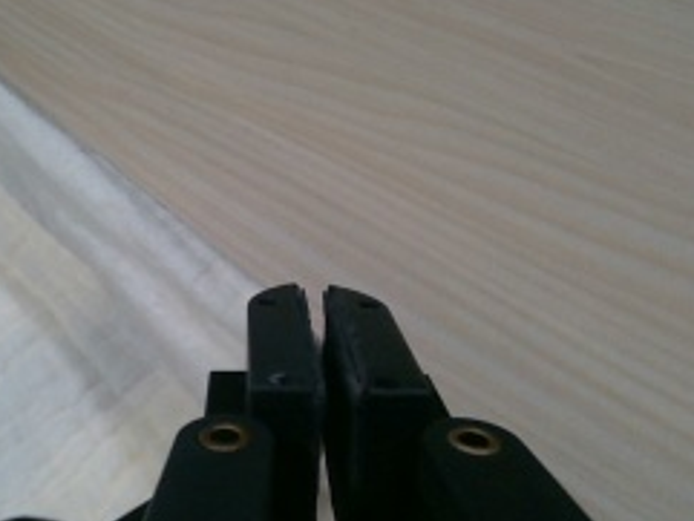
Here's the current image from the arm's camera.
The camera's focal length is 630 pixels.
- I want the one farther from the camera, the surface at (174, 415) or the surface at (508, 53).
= surface at (508, 53)
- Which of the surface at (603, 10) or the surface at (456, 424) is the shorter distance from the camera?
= surface at (456, 424)
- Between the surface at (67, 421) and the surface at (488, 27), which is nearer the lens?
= surface at (67, 421)
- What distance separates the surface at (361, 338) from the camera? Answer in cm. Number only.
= 8.6
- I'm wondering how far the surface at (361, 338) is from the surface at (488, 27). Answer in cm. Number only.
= 22.2
